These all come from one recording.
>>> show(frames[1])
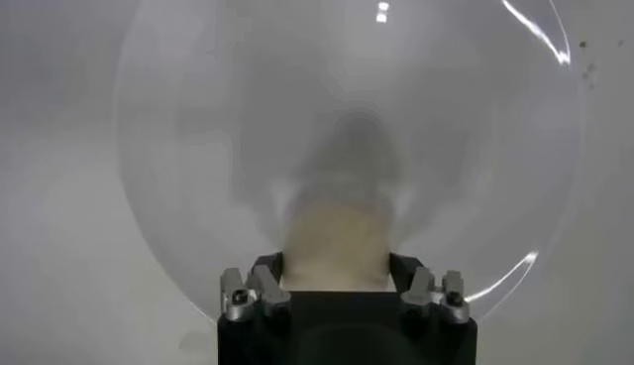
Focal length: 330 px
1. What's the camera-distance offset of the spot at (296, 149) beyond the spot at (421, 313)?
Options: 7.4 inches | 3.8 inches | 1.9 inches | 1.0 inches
3.8 inches
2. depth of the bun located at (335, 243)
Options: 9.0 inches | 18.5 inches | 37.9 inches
9.0 inches
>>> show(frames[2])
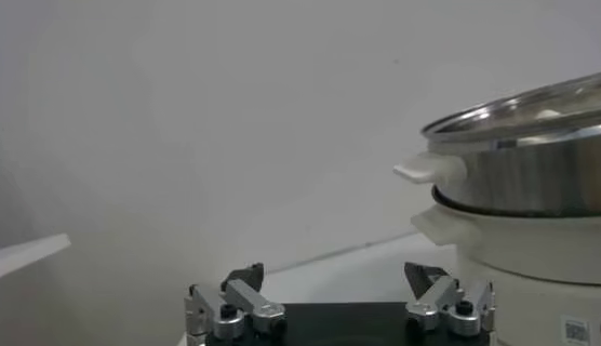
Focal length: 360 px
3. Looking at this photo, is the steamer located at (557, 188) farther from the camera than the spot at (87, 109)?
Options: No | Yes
No
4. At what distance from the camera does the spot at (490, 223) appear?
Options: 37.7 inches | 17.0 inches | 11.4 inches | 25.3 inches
11.4 inches
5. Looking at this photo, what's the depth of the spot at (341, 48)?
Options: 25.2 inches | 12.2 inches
25.2 inches
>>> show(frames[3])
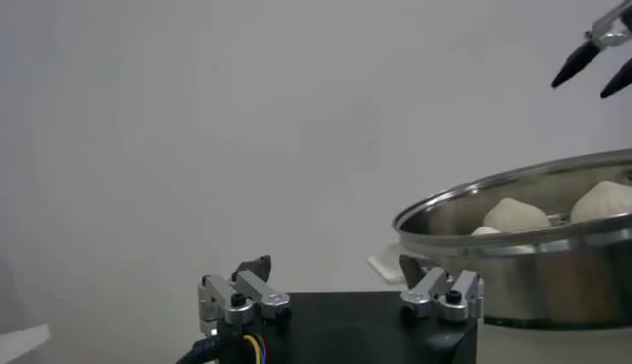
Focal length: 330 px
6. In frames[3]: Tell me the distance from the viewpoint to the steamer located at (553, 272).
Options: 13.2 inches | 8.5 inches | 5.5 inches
8.5 inches
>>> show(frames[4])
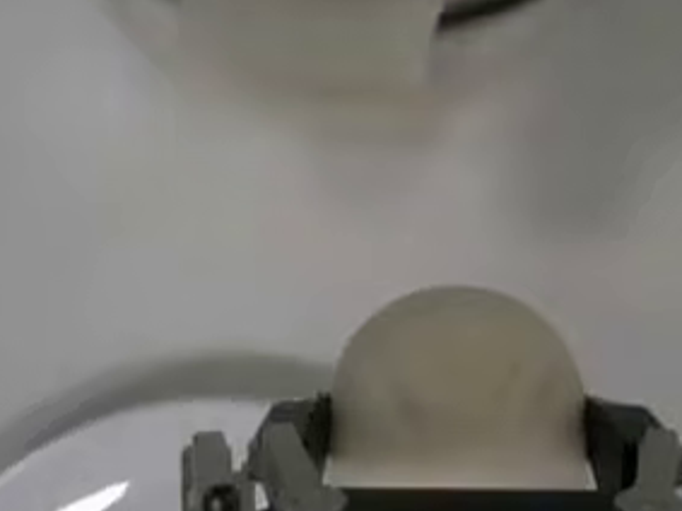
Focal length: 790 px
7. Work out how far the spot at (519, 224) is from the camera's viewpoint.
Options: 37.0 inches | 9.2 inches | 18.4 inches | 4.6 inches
18.4 inches
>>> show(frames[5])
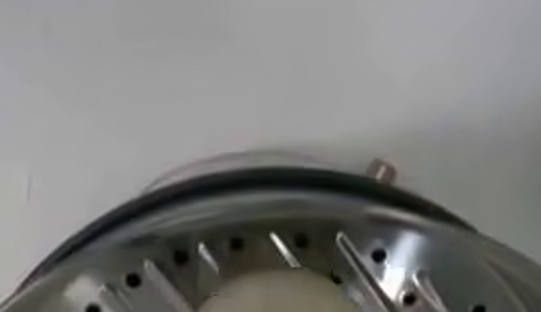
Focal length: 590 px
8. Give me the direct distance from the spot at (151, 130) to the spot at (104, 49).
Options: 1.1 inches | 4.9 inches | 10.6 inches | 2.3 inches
2.3 inches
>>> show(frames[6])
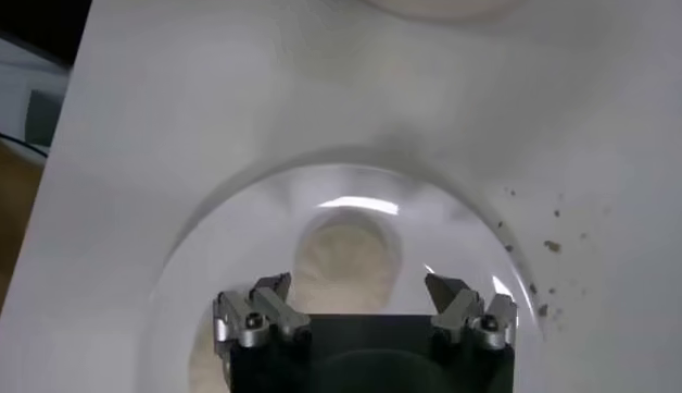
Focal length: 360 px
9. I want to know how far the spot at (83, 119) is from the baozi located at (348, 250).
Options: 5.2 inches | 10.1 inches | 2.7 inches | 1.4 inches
10.1 inches
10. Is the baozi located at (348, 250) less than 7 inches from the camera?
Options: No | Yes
No
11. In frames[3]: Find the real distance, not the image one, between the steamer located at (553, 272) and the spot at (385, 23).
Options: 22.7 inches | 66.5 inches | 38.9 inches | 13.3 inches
22.7 inches
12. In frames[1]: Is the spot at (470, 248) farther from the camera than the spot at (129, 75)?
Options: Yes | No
Yes
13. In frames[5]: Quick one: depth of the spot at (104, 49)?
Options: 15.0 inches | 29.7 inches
15.0 inches
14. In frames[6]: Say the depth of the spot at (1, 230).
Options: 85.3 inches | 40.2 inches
40.2 inches
